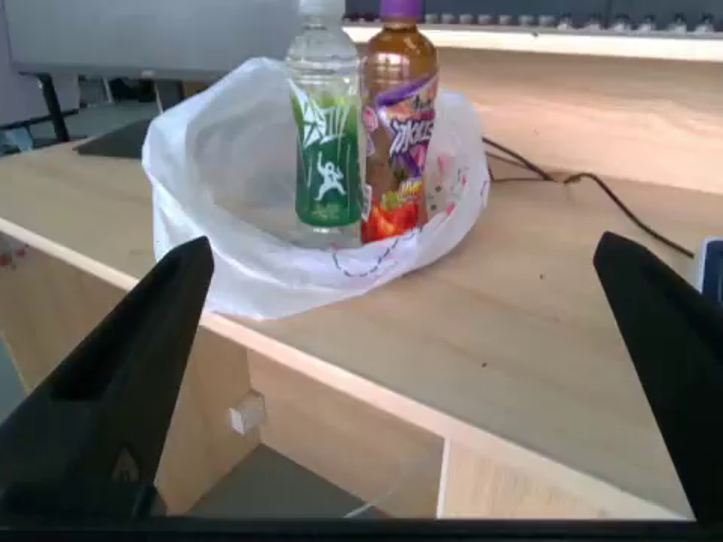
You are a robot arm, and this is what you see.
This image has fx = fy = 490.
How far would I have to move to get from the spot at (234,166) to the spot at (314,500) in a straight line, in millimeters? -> That's roughly 1082 millimeters.
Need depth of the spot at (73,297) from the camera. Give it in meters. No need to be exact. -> 0.89 meters or so.
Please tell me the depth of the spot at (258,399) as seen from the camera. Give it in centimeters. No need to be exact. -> 144 centimeters from the camera.
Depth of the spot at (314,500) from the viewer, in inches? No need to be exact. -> That's 53 inches.
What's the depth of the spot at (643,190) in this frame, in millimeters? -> Close to 626 millimeters.
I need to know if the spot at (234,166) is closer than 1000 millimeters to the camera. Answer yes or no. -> Yes
